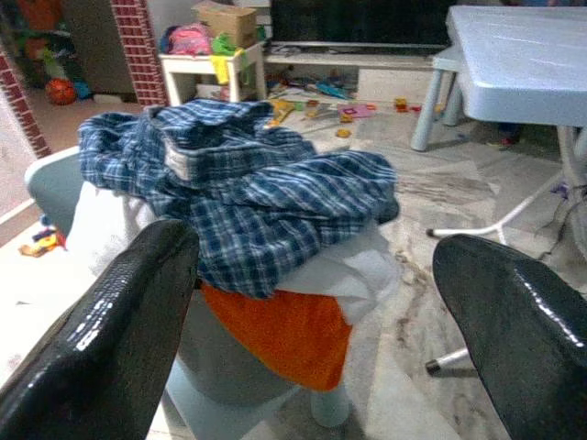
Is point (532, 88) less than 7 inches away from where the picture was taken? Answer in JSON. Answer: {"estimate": false}
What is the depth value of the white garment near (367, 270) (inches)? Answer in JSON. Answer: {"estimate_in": 12.8}
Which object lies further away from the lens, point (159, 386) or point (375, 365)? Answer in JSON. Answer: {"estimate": "point (375, 365)"}
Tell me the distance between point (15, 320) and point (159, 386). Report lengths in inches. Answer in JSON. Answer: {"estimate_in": 49.5}
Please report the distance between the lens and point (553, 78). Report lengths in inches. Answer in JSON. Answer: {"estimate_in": 17.3}
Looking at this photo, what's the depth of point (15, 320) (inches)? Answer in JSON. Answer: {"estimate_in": 41.3}
